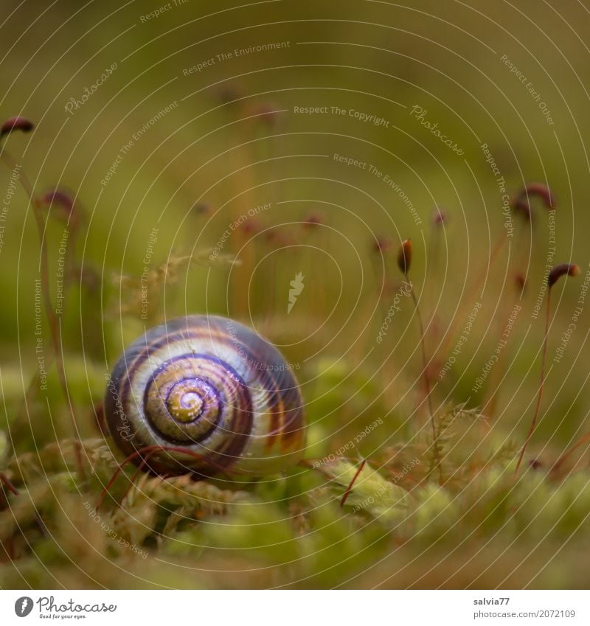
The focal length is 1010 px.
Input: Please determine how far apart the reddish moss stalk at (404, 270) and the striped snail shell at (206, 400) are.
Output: ~2.6 centimeters
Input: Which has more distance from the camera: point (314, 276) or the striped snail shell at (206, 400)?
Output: point (314, 276)
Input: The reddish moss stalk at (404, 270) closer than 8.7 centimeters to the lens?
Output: no
